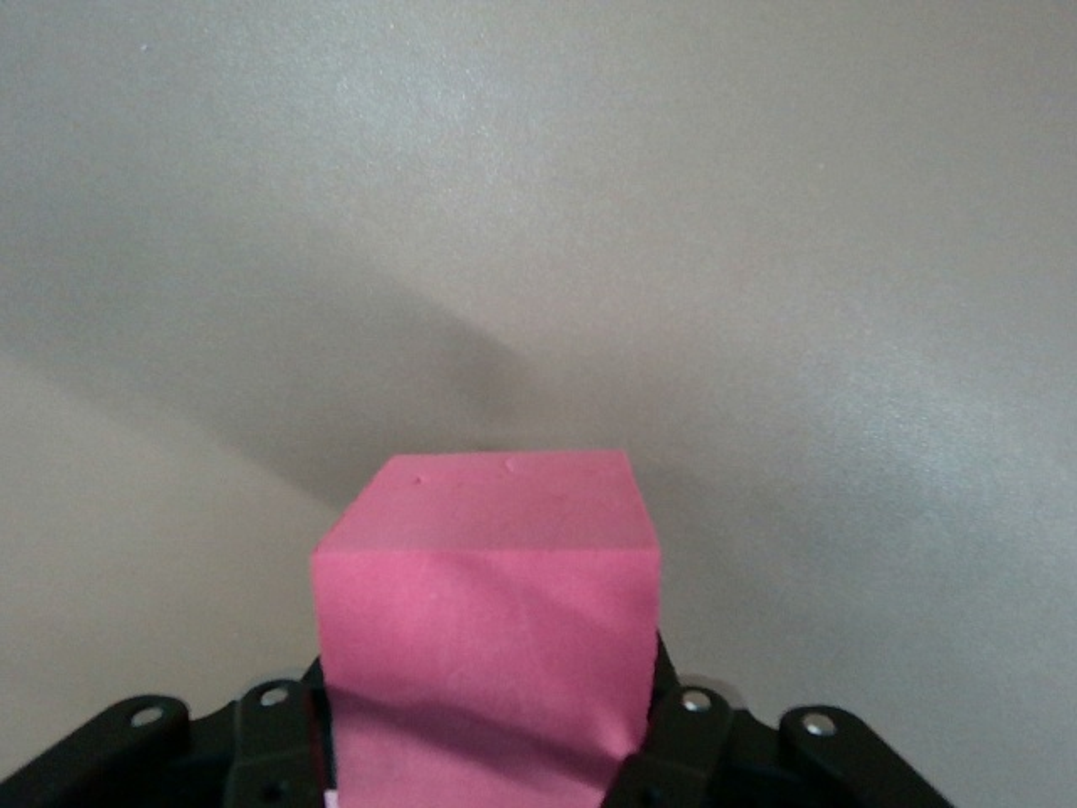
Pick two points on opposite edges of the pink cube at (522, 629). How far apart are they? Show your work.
True span ≈ 5.9 cm
Edge pixels: (320, 629), (655, 629)
Span in pixels = 655 - 320 = 335 px
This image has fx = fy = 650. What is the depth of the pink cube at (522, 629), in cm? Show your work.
Depth = focal length × true span / span in pixels = 650 × 5.9 / 335 = 11.4 cm
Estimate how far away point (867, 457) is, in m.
0.223
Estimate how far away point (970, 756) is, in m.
0.245
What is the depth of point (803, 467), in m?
0.225
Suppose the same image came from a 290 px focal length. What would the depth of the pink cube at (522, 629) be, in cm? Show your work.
Depth = focal length × true span / span in pixels = 290 × 5.9 / 335 = 5.1 cm
